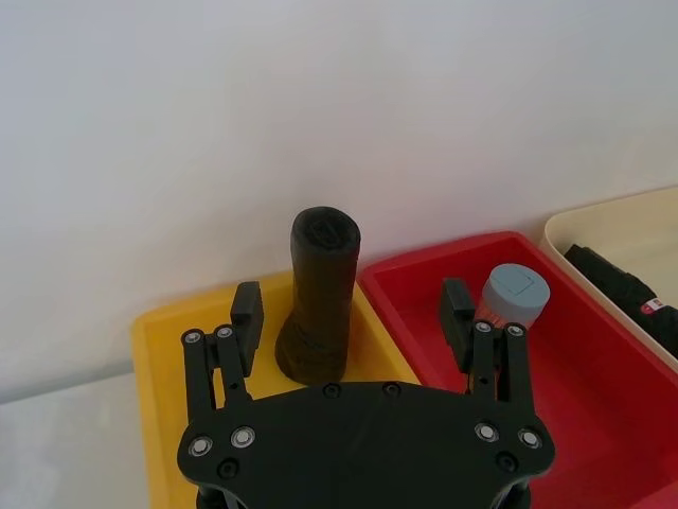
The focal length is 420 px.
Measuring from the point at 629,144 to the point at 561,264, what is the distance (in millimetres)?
155

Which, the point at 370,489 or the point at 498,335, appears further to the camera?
the point at 498,335

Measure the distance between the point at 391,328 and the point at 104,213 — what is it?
0.23m

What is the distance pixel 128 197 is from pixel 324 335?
0.17m

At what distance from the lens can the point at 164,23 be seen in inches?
8.81

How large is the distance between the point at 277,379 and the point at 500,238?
0.869ft

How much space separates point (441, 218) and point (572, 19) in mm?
185

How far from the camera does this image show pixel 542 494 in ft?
1.02

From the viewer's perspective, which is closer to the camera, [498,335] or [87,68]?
[498,335]

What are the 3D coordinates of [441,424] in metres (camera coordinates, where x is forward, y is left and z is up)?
(0.110, -0.027, -0.045)

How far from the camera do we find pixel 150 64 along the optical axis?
235mm

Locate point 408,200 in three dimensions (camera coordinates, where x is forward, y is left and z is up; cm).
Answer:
(37.2, -6.3, 4.9)

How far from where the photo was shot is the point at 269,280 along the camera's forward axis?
1.213 ft

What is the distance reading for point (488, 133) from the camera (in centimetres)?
34.7

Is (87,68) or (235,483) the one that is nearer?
(235,483)

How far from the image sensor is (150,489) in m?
0.24

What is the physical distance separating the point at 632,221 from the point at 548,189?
175 millimetres

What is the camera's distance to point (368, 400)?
0.387ft

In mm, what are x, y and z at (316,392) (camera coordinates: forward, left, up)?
(120, 6, -40)

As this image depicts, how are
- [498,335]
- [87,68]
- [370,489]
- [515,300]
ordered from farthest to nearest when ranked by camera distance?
[515,300] > [87,68] > [498,335] > [370,489]

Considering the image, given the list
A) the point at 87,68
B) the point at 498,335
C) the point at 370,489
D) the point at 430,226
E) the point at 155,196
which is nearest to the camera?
the point at 370,489

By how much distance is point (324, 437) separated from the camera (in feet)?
0.35

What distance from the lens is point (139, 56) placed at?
0.23 meters
